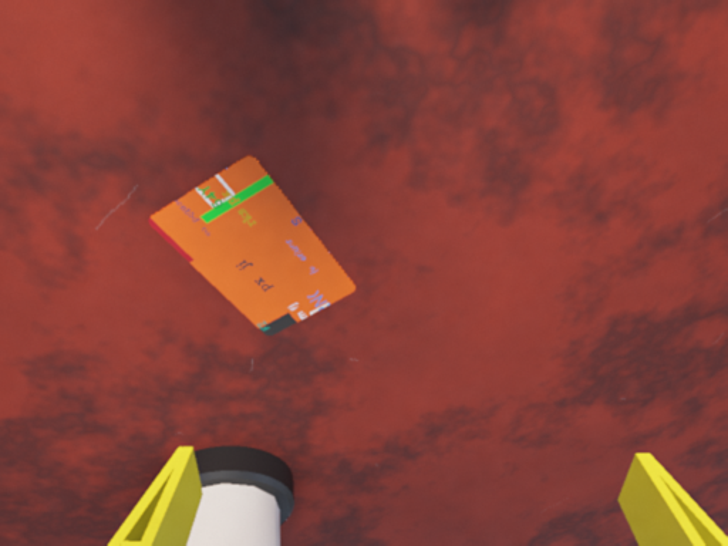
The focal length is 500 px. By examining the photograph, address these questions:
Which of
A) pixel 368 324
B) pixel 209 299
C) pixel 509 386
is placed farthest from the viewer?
pixel 509 386

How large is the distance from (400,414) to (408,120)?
19.2 cm

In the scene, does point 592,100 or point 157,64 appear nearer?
point 157,64

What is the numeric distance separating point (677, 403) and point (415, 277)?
0.25 meters

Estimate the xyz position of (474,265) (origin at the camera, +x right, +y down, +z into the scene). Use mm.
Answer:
(56, -4, 251)

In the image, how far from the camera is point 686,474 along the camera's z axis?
0.43 metres

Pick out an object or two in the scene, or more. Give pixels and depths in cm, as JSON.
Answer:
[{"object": "card", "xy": [253, 246], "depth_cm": 22.3}]

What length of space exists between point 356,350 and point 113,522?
22.1cm

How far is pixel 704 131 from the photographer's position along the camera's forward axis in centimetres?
22.4

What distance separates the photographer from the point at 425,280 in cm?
25.2

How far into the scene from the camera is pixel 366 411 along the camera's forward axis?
309 mm

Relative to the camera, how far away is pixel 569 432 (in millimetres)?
361

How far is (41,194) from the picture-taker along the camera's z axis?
0.637 feet

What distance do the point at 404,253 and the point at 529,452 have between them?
0.22m

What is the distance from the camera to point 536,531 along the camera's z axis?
455mm

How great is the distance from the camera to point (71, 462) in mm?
295

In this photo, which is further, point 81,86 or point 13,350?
point 13,350

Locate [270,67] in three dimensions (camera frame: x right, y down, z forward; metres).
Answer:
(-0.034, -0.074, 0.179)
